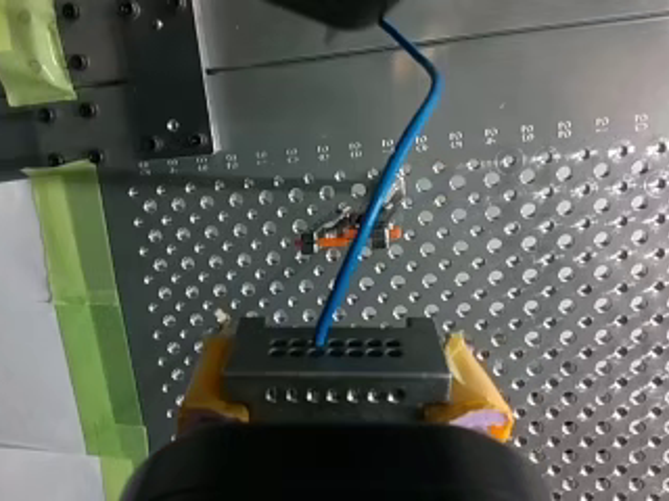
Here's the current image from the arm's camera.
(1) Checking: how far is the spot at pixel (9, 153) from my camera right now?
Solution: Roughly 0.428 m
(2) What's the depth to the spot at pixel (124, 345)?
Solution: Roughly 0.443 m
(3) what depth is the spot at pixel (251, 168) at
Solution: Roughly 0.399 m
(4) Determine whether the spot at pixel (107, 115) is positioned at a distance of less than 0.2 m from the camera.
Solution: No
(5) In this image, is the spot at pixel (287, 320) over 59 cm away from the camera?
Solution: No
